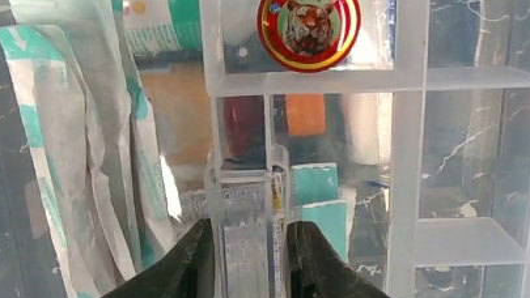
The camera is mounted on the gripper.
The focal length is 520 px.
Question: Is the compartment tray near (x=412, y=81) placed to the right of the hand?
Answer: yes

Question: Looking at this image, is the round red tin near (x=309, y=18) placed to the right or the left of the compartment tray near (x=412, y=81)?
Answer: left

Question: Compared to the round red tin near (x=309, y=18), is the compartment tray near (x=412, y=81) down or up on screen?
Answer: down

